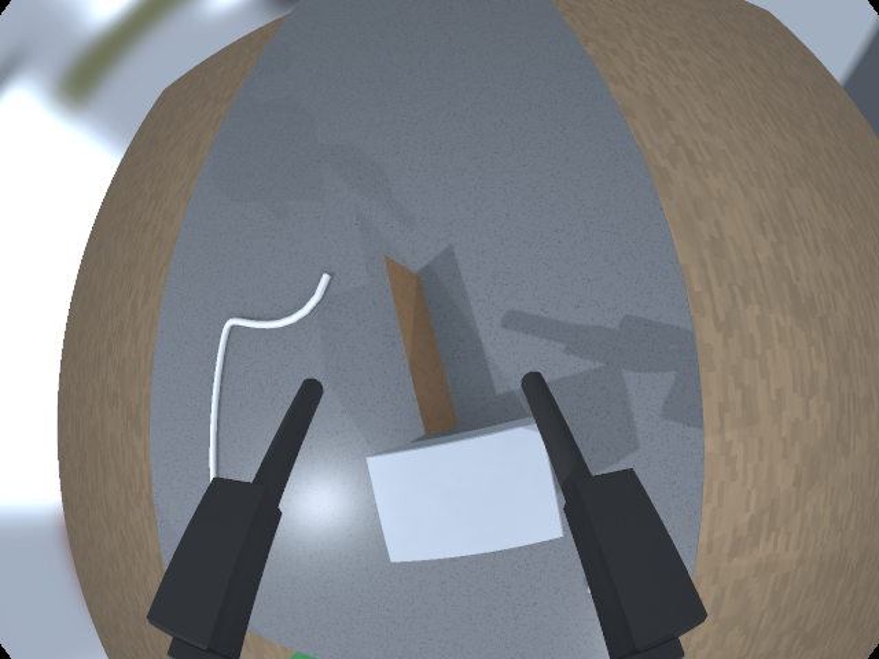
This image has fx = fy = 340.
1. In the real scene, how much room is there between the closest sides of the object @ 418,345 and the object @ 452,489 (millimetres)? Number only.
5
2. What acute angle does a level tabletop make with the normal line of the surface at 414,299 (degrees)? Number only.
13
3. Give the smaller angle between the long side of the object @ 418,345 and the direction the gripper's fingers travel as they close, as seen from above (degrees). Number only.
78
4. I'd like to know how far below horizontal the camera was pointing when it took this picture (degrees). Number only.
72
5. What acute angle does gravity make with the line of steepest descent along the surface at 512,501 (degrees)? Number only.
90
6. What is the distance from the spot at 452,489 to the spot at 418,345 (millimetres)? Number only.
97
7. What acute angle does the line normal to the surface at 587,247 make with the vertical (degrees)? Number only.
0
